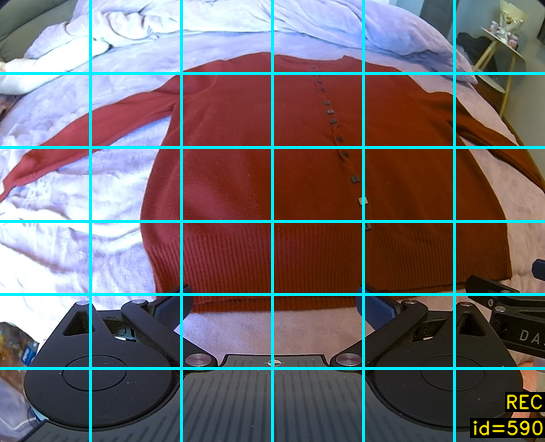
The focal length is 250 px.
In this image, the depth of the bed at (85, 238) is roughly 26 cm.
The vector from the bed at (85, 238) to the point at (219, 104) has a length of 27 cm.
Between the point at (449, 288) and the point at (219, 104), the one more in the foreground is the point at (449, 288).
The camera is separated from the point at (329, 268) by 22 cm.
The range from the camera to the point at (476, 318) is 7 cm.
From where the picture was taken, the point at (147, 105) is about 37 cm away.
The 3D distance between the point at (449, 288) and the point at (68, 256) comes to 45 cm.
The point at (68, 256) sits 25 cm from the camera.
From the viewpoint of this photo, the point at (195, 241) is 23 cm away.
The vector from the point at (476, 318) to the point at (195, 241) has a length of 22 cm.
